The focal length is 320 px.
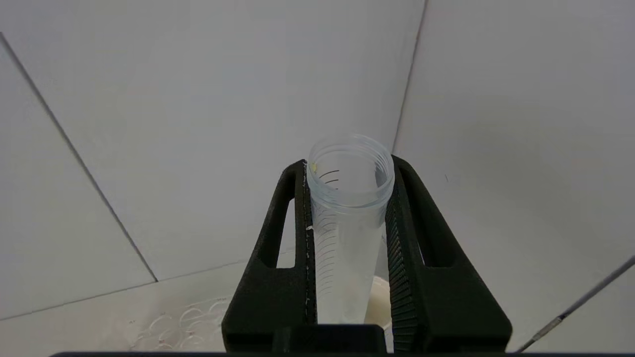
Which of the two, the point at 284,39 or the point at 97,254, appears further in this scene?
the point at 97,254

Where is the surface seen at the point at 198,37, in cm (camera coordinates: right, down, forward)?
(-11.5, -13.8, 30.5)

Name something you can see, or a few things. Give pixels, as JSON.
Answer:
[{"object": "nearly empty clear test tube", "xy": [348, 223]}]

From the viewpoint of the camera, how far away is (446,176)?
0.390 metres

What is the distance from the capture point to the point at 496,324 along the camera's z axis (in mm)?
90

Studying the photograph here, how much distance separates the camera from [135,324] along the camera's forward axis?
1.578 ft

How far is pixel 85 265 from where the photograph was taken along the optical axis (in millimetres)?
457

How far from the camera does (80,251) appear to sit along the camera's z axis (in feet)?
1.434

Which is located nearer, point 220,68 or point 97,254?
point 220,68

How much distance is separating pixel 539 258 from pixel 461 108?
16.3cm

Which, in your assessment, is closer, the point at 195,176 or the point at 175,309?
the point at 195,176

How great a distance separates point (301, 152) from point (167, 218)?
8.14 inches

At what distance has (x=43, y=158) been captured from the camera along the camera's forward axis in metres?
0.336

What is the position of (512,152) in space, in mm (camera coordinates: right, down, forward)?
(175, -27, 291)

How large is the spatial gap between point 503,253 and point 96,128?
43.7 centimetres

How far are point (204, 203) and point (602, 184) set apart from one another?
421mm

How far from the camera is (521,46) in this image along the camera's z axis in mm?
262

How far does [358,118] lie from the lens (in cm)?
42.9
